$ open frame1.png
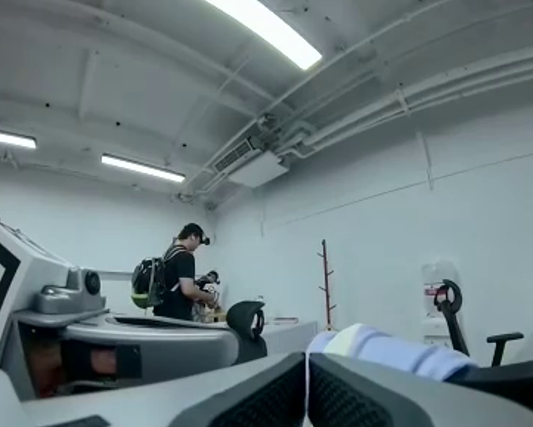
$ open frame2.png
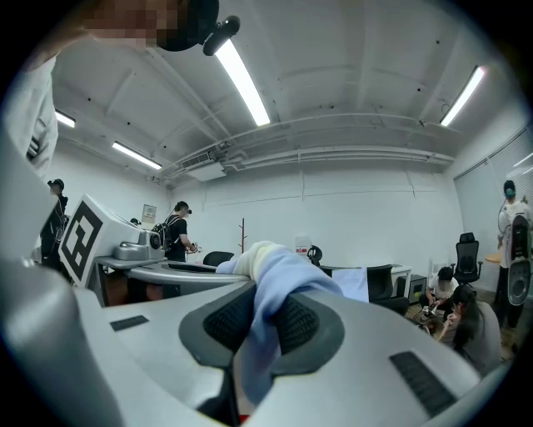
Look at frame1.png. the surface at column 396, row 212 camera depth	1.95 m.
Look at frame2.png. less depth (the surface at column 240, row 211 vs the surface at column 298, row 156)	The surface at column 298, row 156.
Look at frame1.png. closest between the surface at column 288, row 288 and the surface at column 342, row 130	The surface at column 342, row 130.
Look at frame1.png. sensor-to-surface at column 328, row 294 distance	2.34 m.
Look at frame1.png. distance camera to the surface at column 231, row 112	2.97 m.
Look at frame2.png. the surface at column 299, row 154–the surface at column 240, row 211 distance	1.70 m.
